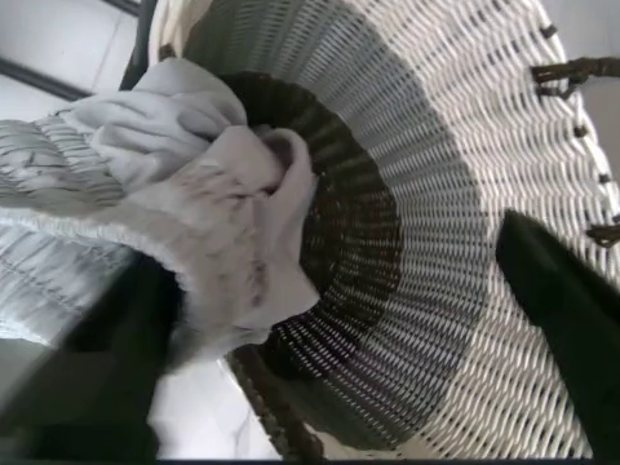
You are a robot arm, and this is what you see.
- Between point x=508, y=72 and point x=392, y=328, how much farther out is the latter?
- 9.3 inches
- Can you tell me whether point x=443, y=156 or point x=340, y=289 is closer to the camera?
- point x=443, y=156
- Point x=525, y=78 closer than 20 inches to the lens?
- yes
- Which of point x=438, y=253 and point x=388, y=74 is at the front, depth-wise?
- point x=388, y=74
